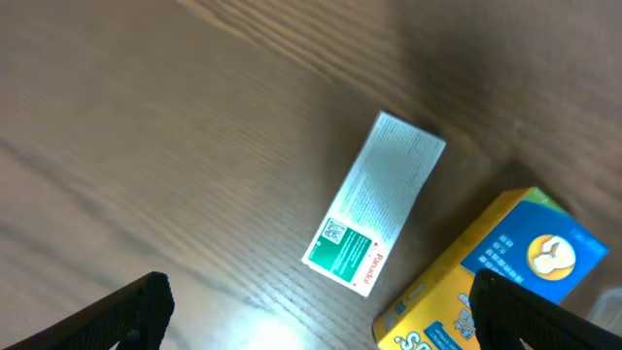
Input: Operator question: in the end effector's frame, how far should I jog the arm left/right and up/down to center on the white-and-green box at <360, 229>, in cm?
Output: The alignment correction needed for the white-and-green box at <360, 229> in the gripper's frame is 3.2 centimeters to the right and 5.7 centimeters down.
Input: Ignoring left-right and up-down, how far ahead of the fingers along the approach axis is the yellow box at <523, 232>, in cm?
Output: Looking down the gripper's axis, the fingertips are behind the yellow box at <523, 232> by 8.7 centimeters.
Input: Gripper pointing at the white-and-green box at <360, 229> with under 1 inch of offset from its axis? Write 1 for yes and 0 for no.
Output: 0
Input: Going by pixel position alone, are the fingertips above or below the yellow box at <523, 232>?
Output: The fingertips appear below the yellow box at <523, 232> in the camera image.
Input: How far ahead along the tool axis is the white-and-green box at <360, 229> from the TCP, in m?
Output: The fingertips would come level with the white-and-green box at <360, 229> after a forward move of 0.108 meters.
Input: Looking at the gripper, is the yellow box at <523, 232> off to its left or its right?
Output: In the photo, the yellow box at <523, 232> is found to the right of the gripper.
